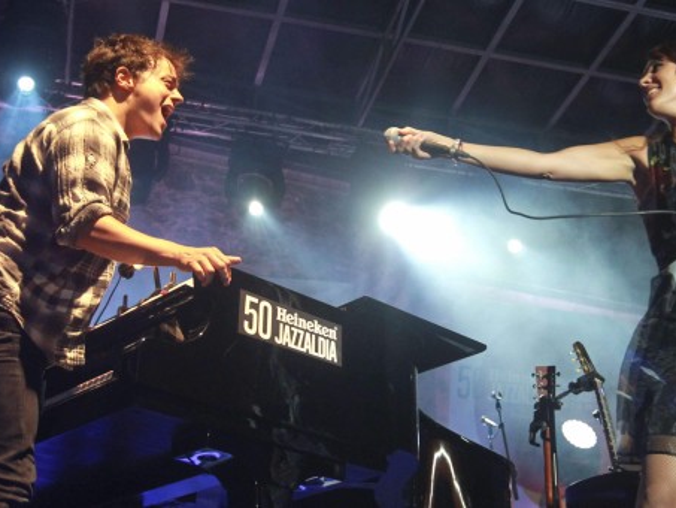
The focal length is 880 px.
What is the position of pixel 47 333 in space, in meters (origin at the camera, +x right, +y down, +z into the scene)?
(-0.82, 0.23, 2.54)

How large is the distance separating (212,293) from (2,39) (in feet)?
19.1

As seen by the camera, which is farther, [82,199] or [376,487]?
[376,487]

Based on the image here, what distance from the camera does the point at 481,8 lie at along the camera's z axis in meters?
8.25

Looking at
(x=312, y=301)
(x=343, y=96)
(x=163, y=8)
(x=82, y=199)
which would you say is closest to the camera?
(x=82, y=199)

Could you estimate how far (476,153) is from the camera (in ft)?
8.95

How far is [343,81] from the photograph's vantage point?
31.4 ft

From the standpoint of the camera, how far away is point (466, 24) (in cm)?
847

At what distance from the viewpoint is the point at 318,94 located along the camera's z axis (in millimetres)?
9858

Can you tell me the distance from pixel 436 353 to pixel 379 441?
578mm

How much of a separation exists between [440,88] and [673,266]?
280 inches

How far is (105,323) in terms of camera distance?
2.94 meters

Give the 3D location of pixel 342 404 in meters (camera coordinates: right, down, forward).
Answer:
(0.02, 0.54, 3.16)

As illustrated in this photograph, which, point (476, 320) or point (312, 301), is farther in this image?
point (476, 320)

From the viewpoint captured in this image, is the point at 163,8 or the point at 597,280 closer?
the point at 163,8

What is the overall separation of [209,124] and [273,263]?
5.95ft

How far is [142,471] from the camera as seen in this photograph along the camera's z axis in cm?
319

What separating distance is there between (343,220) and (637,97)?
12.4 feet

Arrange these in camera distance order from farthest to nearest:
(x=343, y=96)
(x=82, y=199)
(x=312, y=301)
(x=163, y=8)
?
1. (x=343, y=96)
2. (x=163, y=8)
3. (x=312, y=301)
4. (x=82, y=199)

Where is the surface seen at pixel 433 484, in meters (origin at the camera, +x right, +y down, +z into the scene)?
(0.43, 1.03, 3.92)

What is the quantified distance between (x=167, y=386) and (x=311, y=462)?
2.02 ft

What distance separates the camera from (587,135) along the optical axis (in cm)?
988

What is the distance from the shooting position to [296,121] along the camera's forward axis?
9.15 meters
